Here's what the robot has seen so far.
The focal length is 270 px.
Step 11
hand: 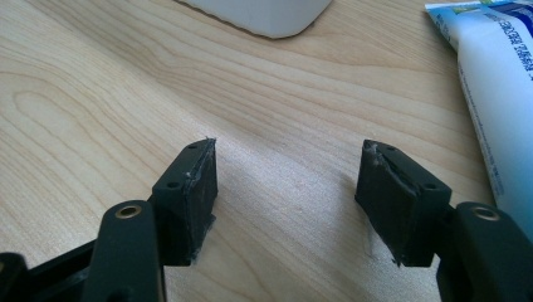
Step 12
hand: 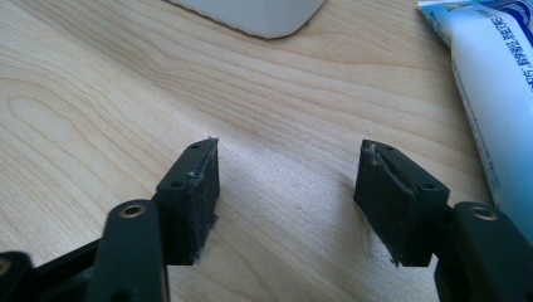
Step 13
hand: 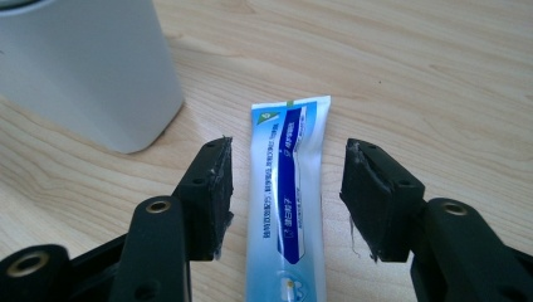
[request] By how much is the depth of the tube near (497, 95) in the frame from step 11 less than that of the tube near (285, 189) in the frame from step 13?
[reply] 46 mm
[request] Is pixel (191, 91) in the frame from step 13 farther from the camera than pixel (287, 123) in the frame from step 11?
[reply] yes
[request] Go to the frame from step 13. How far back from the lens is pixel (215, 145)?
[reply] 99 mm
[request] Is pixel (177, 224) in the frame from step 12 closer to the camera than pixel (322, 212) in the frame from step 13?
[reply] yes
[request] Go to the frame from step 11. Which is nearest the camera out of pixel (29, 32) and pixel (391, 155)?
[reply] pixel (391, 155)
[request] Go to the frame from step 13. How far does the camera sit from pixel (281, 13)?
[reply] 272 mm
